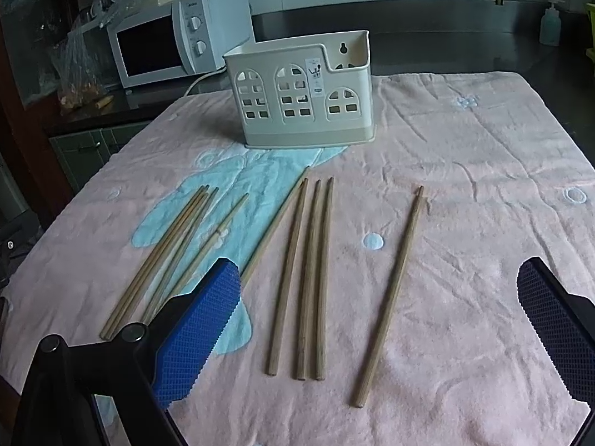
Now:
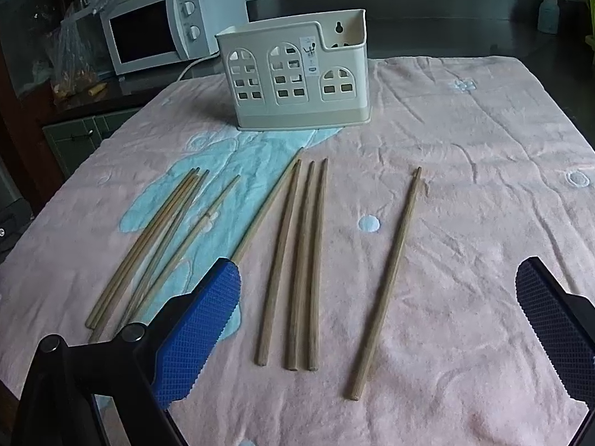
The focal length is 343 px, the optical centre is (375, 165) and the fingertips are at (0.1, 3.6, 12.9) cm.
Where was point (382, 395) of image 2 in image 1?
[385, 403]
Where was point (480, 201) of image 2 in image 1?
[480, 218]
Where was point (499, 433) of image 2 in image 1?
[495, 439]
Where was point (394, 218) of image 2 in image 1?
[397, 236]
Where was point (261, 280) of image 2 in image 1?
[271, 294]
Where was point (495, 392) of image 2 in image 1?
[491, 401]
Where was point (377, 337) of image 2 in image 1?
[380, 349]
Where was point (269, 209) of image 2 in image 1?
[278, 226]
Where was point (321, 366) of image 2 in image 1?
[328, 376]
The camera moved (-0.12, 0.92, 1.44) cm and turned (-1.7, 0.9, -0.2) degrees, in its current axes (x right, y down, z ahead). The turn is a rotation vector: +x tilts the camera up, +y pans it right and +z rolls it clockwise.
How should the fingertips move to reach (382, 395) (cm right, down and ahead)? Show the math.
Same point in image 1: (385, 403)
Lens distortion: too large to triangulate
Depth ≈ 17.8 cm
Right of the camera ≈ 0.5 cm
Down from the camera ≈ 14.2 cm
Offset = (right, down, depth) − fingertips = (0.5, 14.2, 17.8) − (0.1, 3.6, 12.9) = (0.4, 10.6, 4.9) cm
Would closing now pinch that exact spot? no
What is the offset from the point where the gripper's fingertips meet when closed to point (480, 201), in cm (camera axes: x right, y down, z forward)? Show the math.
Same point in image 1: (480, 218)
Lens distortion: small
With the camera's turn undone = (480, 218) rotated by (1.7, -0.9, 0.2) degrees = (474, 208)
Disparity in y = 208 − 201 = 7 px, too small to triangulate
Depth ≈ 31.4 cm
Right of the camera ≈ 10.0 cm
Down from the camera ≈ 3.4 cm
Offset = (right, down, depth) − fingertips = (10.0, 3.4, 31.4) − (0.1, 3.6, 12.9) = (9.9, -0.2, 18.5) cm
Would closing now pinch that exact spot? no
